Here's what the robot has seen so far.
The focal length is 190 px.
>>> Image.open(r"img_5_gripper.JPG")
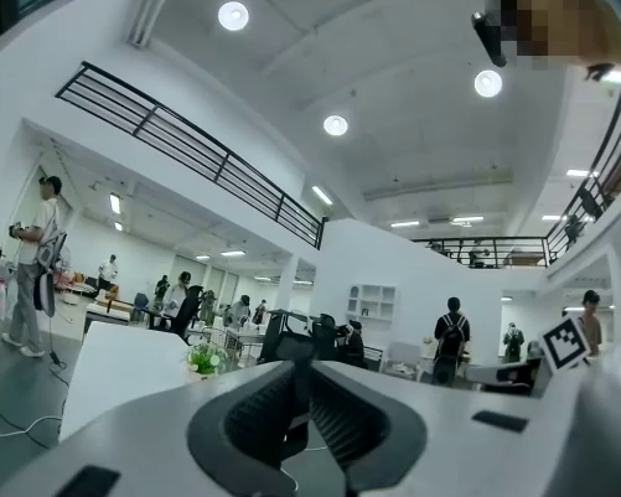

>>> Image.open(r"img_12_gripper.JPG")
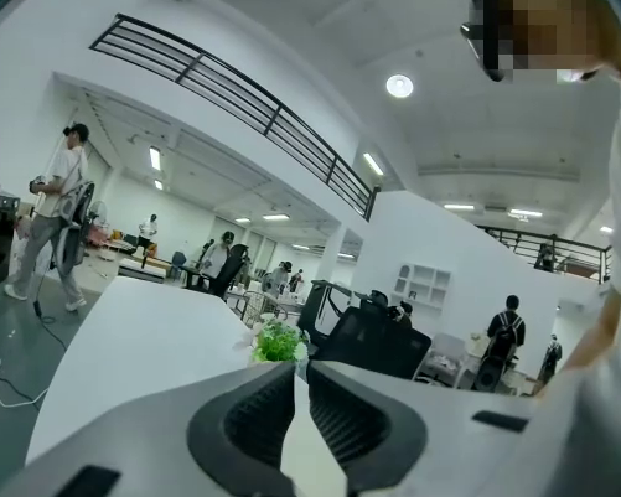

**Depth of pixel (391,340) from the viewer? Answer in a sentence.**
Judging by eye, pixel (391,340) is 2.6 ft from the camera.

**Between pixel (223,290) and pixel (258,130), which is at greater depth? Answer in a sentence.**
Of pixel (223,290) and pixel (258,130), the one with the larger depth is pixel (258,130).

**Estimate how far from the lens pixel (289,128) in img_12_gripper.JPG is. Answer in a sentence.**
Pixel (289,128) in img_12_gripper.JPG has a depth from the camera of 10.1 ft.

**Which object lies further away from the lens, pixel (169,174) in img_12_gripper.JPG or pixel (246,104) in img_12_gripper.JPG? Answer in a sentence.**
Out of pixel (169,174) in img_12_gripper.JPG and pixel (246,104) in img_12_gripper.JPG, the one further from the camera is pixel (169,174) in img_12_gripper.JPG.

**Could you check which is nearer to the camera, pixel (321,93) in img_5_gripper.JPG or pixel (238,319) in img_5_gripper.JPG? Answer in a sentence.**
Measured from the camera, the closer of pixel (321,93) in img_5_gripper.JPG and pixel (238,319) in img_5_gripper.JPG is pixel (238,319) in img_5_gripper.JPG.

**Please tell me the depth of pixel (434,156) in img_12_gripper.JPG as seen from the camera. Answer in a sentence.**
The distance between the lens and pixel (434,156) in img_12_gripper.JPG is 17.2 ft.

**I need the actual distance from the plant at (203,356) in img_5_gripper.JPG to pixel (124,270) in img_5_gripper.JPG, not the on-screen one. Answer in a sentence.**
The straight-line distance between the plant at (203,356) in img_5_gripper.JPG and pixel (124,270) in img_5_gripper.JPG is 21.7 ft.

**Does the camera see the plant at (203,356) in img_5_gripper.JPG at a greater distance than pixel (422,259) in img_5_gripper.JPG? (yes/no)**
No

